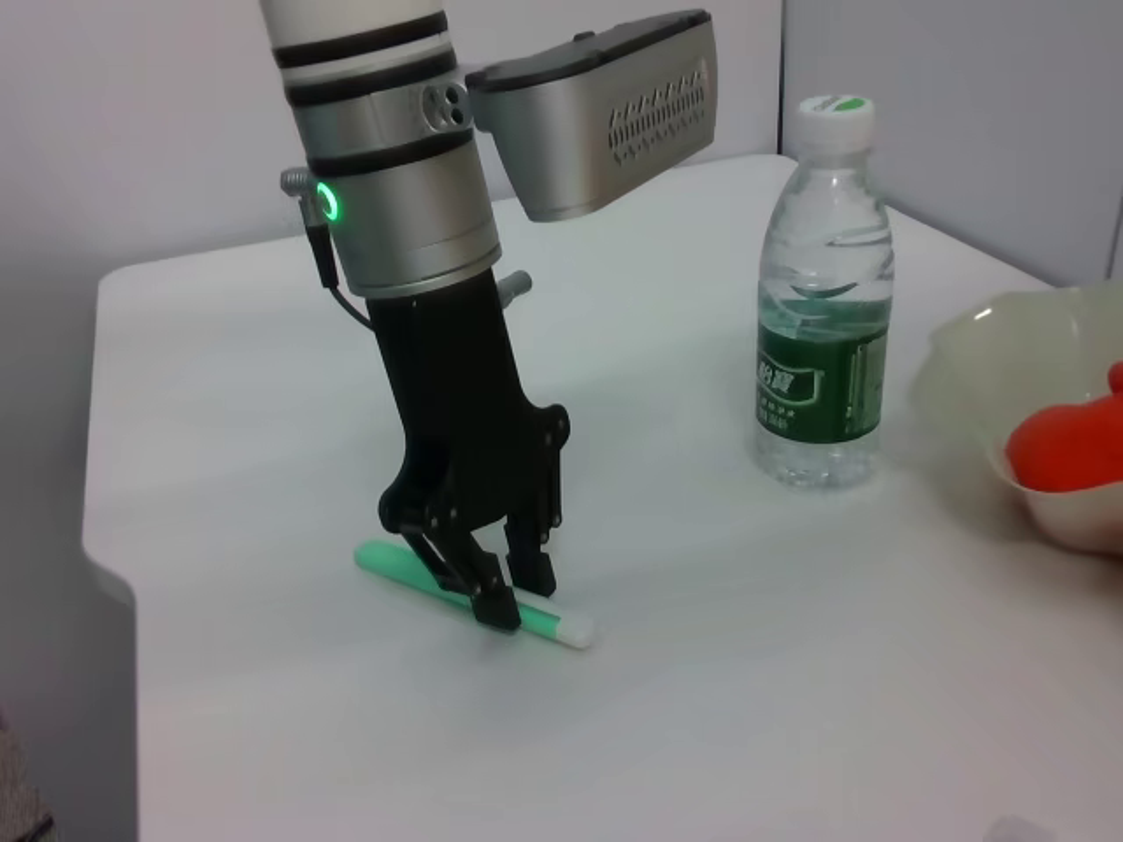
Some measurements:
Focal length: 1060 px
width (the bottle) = 5.6 cm
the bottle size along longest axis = 17.9 cm
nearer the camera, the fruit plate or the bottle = The bottle
